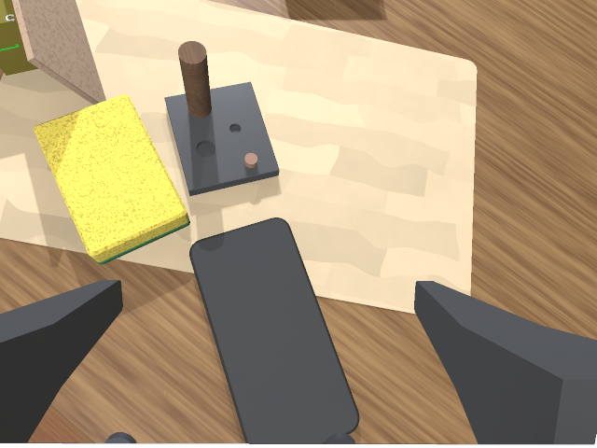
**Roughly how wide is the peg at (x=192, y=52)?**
1.8 cm.

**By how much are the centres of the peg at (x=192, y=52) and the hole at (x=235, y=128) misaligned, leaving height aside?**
3.2 cm.

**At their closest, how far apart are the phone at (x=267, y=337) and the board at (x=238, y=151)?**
3.5 cm.

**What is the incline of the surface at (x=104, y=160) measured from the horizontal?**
0 degrees.

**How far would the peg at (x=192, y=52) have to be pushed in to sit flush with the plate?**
6.5 cm.

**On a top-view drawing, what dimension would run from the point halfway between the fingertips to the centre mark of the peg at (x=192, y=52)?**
17.7 cm.

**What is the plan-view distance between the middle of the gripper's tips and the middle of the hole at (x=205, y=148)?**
14.1 cm.

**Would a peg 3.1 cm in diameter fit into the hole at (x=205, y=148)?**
No.

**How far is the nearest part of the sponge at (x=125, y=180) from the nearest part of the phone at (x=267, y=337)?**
1.5 cm.

